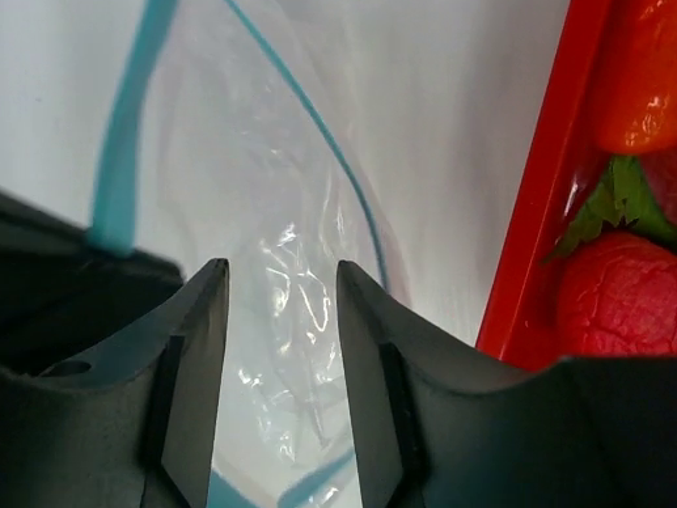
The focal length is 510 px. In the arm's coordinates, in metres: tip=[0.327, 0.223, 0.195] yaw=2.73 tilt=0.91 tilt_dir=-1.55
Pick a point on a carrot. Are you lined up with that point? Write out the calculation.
Carrot: at (646, 72)
Going straight down, the gripper lands at: (427, 217)
Offset right in the picture ≈ 0.104 m
Offset up in the picture ≈ 0.070 m
Picture right, in the arm's axes = (cos(yaw), sin(yaw)) = (cos(2.73), sin(2.73)) = (-0.916, 0.400)
Picture up, in the arm's axes = (-sin(yaw), cos(yaw)) = (-0.400, -0.916)
Move = offset right × picture right + offset up × picture up = 0.104 × (-0.916, 0.400) + 0.070 × (-0.400, -0.916) = (-0.123, -0.023) m
Target = tip + move = (0.327, 0.223) + (-0.123, -0.023) = (0.204, 0.200) m
Distance to move = √((-0.123)² + (-0.023)²) = 0.125 m
Lined up (within 0.02 m)? 0.125 ≥ 0.02, so no
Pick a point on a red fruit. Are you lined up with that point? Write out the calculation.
Red fruit: at (629, 295)
Going straight down, the gripper lands at: (427, 217)
Offset right in the picture ≈ 0.099 m
Offset up in the picture ≈ -0.023 m
Picture right, in the arm's axes = (cos(yaw), sin(yaw)) = (cos(2.73), sin(2.73)) = (-0.916, 0.400)
Picture up, in the arm's axes = (-sin(yaw), cos(yaw)) = (-0.400, -0.916)
Move = offset right × picture right + offset up × picture up = 0.099 × (-0.916, 0.400) + (-0.023) × (-0.400, -0.916) = (-0.081, 0.061) m
Target = tip + move = (0.327, 0.223) + (-0.081, 0.061) = (0.246, 0.284) m
Distance to move = √((-0.081)² + 0.061²) = 0.101 m
Lined up (within 0.02 m)? 0.101 ≥ 0.02, so no
